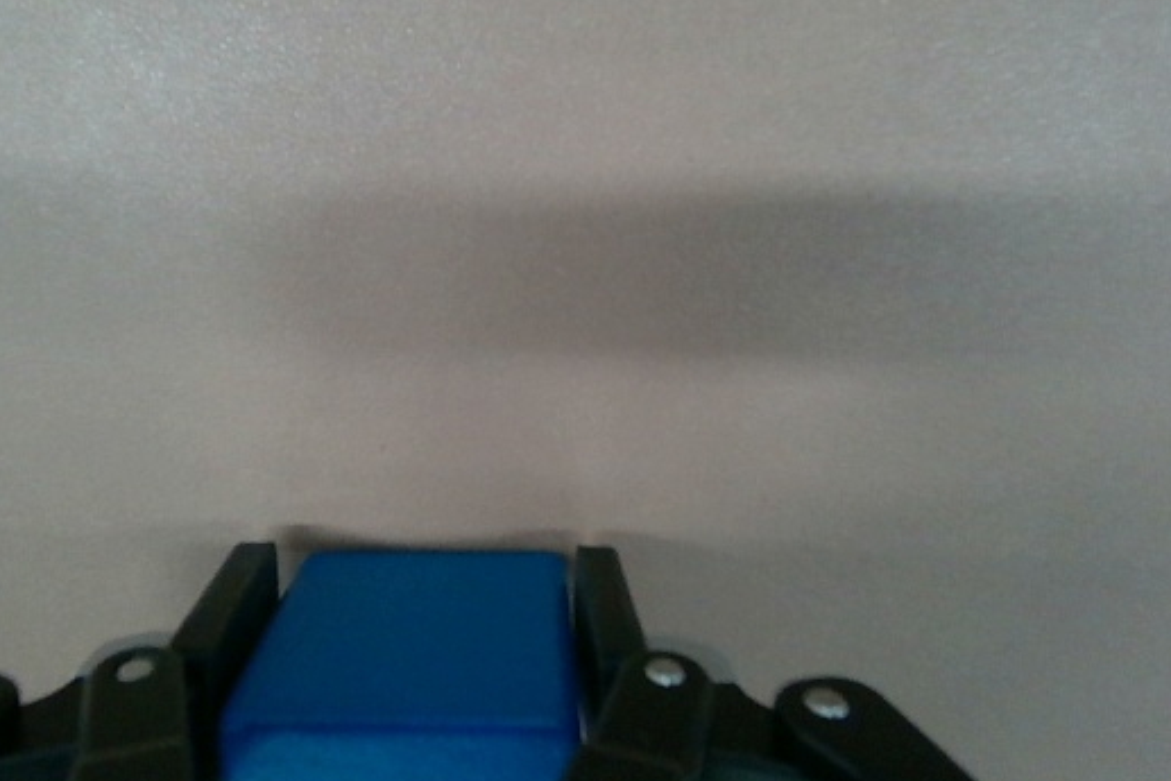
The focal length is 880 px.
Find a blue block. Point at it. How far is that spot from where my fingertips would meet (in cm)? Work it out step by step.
Where the fingertips would meet: pixel (432, 594), depth ≈ 16.4 cm
Blue block: pixel (406, 675), depth ≈ 12.4 cm
Forward = object depth − fingertip depth = 12.4 − 16.4 = -4.0 cm
Right of the fingertips ≈ -0.1 cm
Down from the fingertips ≈ -0.3 cm
Distance = √(forward² + right² + down²) = √((-4.0)² + (-0.1)² + (-0.3)²) = 4.0 cm
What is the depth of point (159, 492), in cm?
16.1
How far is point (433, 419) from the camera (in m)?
0.16
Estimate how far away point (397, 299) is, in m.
0.15
